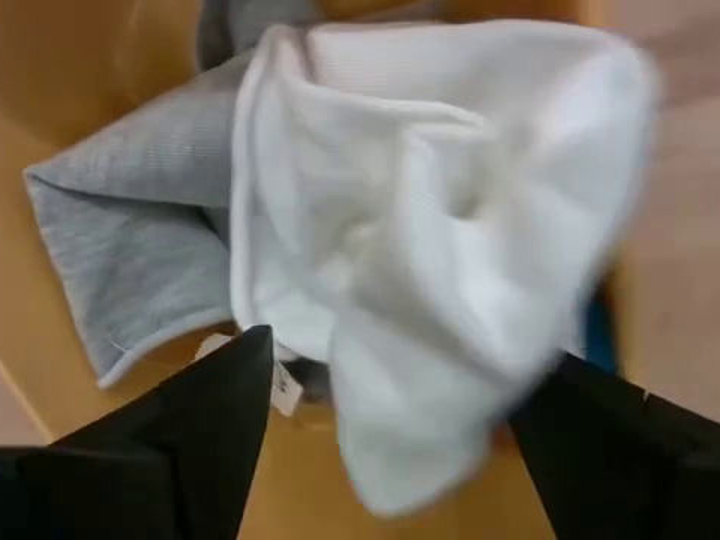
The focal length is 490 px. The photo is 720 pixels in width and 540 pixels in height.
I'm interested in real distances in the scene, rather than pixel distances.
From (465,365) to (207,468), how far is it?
0.04 metres

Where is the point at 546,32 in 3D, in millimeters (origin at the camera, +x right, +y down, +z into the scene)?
(30, -38, 79)

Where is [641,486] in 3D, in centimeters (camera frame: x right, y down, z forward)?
(3.7, 2.8, 6.4)

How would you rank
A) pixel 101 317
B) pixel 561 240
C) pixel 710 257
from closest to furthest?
pixel 561 240
pixel 101 317
pixel 710 257

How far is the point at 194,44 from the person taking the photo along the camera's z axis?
14.3cm

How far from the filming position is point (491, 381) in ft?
0.27

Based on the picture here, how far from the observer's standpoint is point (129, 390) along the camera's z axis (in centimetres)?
13.8

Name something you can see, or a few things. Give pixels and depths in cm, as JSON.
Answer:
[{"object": "white cloth", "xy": [443, 239], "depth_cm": 8.0}, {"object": "grey cloth", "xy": [129, 257], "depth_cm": 12.2}]

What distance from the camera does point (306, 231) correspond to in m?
0.11

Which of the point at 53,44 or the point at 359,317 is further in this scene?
the point at 53,44

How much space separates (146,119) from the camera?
0.356 ft

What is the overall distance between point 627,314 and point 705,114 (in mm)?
62

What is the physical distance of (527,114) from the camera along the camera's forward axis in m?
0.08

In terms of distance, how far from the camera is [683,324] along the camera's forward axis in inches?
6.11

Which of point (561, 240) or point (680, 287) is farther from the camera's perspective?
point (680, 287)

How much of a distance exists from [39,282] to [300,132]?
79 mm

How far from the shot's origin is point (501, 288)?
7.8 cm

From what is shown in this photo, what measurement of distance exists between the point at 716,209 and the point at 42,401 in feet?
0.61
